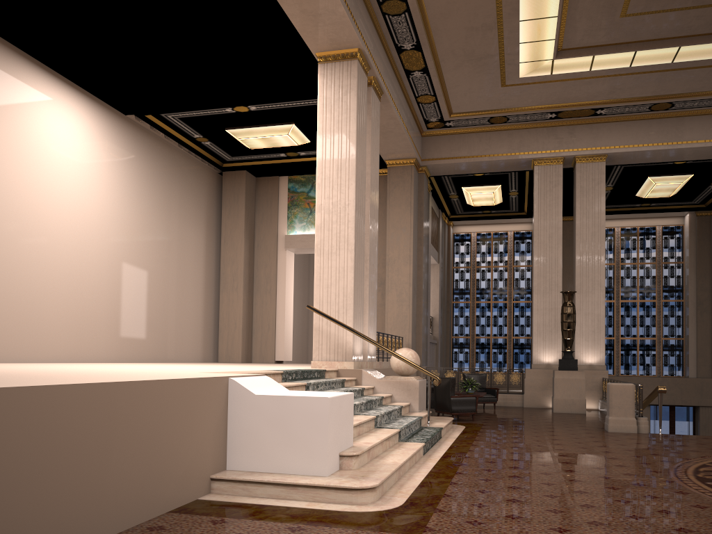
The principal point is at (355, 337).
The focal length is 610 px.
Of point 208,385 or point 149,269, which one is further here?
point 149,269

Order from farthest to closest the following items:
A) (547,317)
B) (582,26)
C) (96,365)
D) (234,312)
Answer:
(234,312) > (547,317) > (582,26) > (96,365)

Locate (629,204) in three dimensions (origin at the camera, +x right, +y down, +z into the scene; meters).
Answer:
(9.25, -4.48, 20.70)

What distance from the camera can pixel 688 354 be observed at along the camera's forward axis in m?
20.9

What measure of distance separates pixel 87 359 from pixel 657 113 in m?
14.2

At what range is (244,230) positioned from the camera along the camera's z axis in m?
17.0

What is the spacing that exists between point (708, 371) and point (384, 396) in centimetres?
1606

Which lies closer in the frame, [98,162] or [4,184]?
[4,184]

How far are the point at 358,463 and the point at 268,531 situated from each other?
5.41 feet

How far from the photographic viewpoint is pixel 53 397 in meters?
3.36

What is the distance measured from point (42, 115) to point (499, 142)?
1058 centimetres

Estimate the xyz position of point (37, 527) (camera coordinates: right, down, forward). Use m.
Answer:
(-1.69, 1.01, 3.25)

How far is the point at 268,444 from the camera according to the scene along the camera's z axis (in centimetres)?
527

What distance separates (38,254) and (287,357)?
7.91 metres

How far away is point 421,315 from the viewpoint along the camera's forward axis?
16380mm

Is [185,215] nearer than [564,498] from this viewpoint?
No

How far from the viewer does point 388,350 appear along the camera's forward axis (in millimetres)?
9321

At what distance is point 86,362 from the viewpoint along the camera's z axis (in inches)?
480

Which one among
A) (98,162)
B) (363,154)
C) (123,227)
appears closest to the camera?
(363,154)

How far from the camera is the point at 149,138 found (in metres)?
14.2

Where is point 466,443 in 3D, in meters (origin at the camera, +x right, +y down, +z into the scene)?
(1.51, 1.46, 8.40)

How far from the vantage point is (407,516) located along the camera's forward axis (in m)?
4.44

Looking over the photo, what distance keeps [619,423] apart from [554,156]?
8.10 metres
